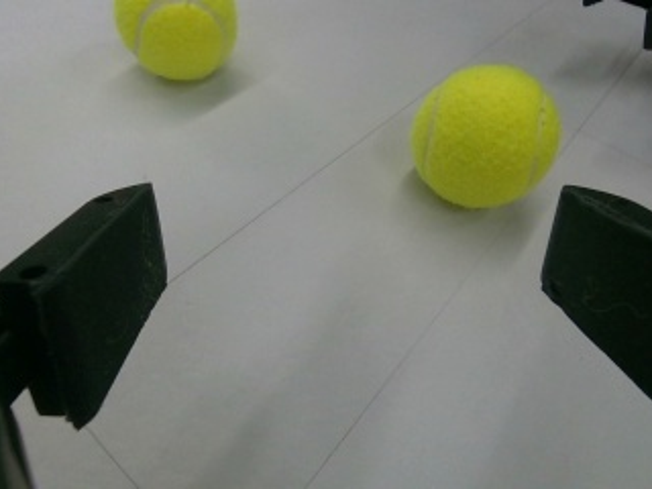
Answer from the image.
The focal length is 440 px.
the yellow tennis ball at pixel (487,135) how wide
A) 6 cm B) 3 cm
A
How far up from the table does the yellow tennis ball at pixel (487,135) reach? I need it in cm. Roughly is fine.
6 cm
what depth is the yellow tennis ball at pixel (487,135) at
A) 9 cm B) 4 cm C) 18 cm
C
